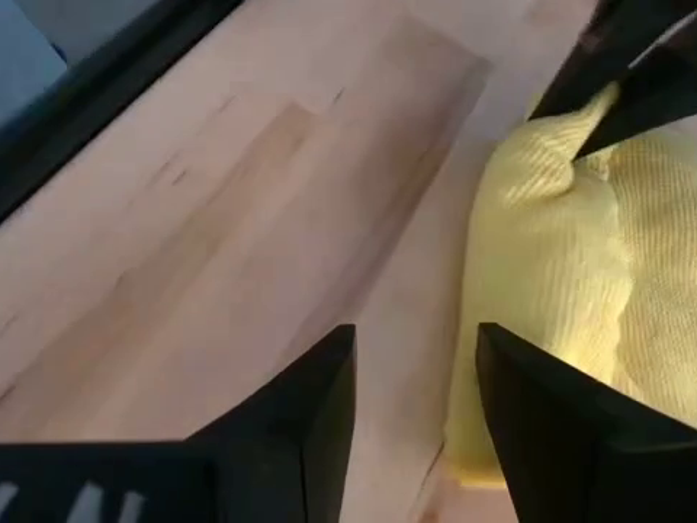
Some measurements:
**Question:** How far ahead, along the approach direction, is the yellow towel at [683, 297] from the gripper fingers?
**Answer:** 48 millimeters.

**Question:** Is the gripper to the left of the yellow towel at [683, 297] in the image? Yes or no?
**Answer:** Yes.

